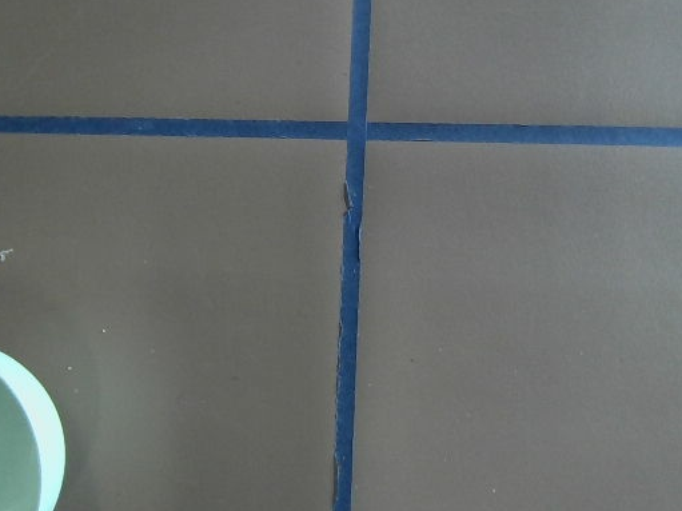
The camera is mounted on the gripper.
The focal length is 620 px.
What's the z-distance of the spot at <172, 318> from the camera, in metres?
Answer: It's about 0.351 metres away.
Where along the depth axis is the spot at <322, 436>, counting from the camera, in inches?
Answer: Somewhere near 13.4 inches.
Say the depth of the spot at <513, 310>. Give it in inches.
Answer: The depth is 13.0 inches.
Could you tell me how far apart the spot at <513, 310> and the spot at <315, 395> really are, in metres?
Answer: Close to 0.117 metres.
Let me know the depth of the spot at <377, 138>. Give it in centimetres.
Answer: Its depth is about 33.8 centimetres.
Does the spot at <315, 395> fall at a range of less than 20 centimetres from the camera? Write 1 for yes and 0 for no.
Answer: 0
